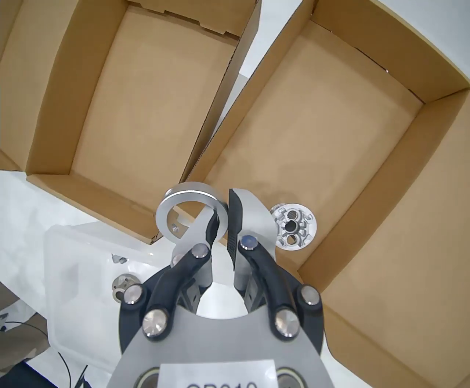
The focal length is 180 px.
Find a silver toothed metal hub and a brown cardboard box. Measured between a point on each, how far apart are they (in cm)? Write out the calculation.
Silver toothed metal hub: at (296, 222), depth: about 24.3 cm
Brown cardboard box: at (126, 89), depth: about 27.4 cm
Gap across the image: about 33.0 cm
Depth gap = 27.4 - 24.3 = 3.1 cm
Distance = sqrt(gap across the image^2 + depth gap^2) = sqrt(33.0^2 + 3.1^2) = 33.1 cm
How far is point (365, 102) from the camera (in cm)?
23.9
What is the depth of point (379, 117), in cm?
23.9
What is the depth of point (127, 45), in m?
0.256
